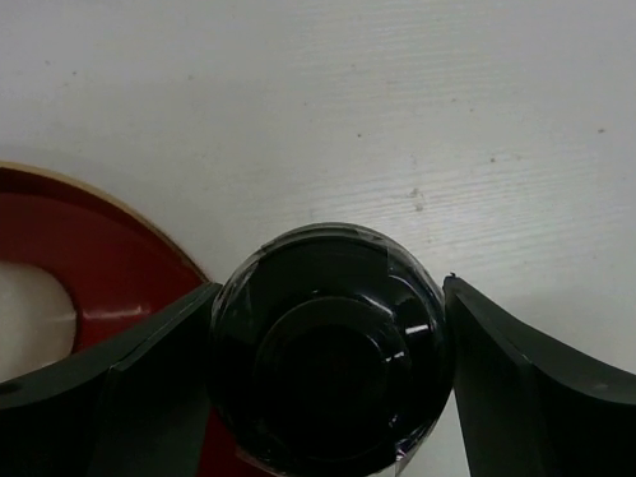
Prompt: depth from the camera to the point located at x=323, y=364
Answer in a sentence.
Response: The point located at x=323, y=364 sits 106 mm from the camera.

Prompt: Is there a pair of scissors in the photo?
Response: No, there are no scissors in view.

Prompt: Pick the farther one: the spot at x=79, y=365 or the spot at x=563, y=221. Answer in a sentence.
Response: Of the two, the spot at x=79, y=365 and the spot at x=563, y=221, the farther is the spot at x=563, y=221.

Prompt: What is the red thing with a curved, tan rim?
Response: It looks like a bowl or plate.

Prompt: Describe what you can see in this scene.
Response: A gripper with dark fingers is around a shiny, round, dark object at the bottom of the view. Below it is a pale, whitish surface with small specks and faint streaks. Part of a red, round-edged dish with something whitish in it shows at the left.

